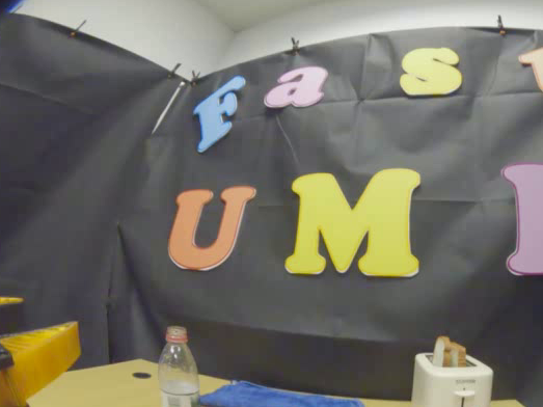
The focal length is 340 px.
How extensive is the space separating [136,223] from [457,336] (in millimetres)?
1094

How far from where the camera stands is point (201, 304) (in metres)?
0.904

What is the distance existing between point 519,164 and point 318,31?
41.33 inches

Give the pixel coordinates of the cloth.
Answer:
(284, 406)

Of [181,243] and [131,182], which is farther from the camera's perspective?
[131,182]

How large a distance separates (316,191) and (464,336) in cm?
55.4

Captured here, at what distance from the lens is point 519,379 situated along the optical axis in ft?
1.529

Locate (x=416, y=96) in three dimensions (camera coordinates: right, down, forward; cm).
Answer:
(38.1, -37.2, 85.1)

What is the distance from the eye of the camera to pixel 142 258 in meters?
1.067

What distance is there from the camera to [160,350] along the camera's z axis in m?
0.940

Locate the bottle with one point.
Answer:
[181,391]

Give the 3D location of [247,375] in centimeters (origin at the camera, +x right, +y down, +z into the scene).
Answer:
(-9.5, 50.1, 77.7)

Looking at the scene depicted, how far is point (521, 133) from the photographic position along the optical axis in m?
0.641

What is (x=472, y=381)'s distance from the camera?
36.3cm

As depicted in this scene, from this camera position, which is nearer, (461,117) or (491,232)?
(491,232)

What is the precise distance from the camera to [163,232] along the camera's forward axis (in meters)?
1.082

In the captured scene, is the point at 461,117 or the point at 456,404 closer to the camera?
the point at 456,404

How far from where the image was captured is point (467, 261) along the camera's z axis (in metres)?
0.597

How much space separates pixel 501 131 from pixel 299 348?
2.651 feet
